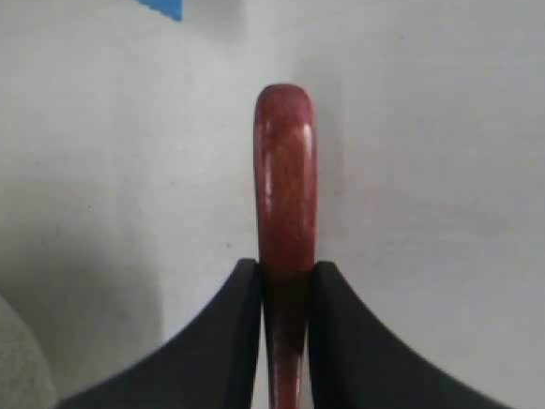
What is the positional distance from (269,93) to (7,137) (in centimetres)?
10.1

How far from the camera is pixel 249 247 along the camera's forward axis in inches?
5.84

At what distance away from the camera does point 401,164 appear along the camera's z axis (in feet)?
0.45

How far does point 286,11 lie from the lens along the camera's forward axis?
0.13 metres

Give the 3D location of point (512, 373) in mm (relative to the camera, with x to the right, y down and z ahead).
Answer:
(75, 52, 148)

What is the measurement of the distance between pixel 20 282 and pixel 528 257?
0.16 m

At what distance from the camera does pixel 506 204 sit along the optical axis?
13.8cm

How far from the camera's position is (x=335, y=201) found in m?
0.14

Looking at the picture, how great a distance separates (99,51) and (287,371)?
0.11 metres

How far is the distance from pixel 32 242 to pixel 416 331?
5.03 inches

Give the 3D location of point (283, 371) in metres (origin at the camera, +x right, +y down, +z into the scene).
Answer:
(0.003, 0.044, 0.125)

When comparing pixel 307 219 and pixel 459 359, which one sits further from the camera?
pixel 459 359

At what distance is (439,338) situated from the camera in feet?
0.49

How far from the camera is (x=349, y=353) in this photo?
0.250ft

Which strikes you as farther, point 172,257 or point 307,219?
point 172,257

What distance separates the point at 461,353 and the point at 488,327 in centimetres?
1.2

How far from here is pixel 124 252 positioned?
0.15 m

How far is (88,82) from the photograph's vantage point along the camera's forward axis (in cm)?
14.2

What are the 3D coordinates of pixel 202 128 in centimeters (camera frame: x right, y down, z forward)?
(-2.2, -2.3, 14.2)

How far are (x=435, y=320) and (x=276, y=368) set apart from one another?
55mm
